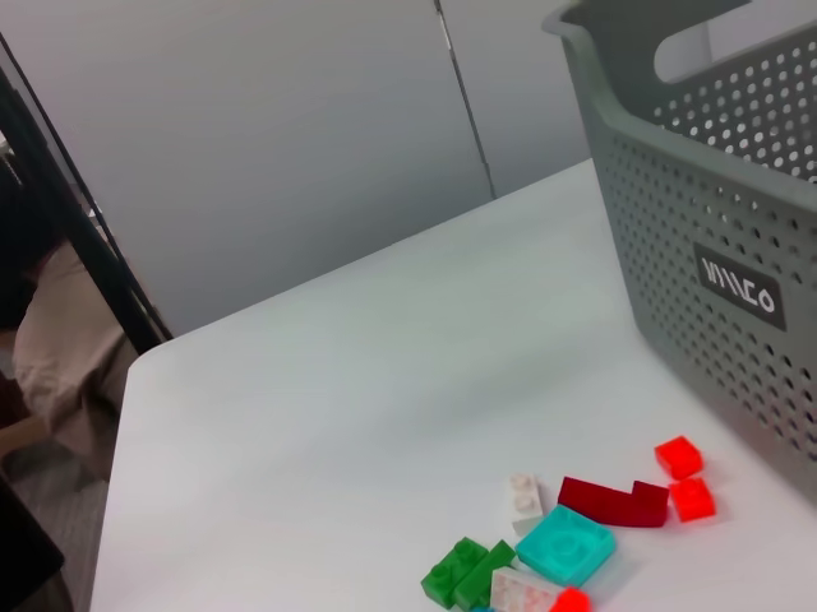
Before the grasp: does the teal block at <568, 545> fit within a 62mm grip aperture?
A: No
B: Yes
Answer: B
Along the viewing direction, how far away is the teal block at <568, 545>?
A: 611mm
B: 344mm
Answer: B
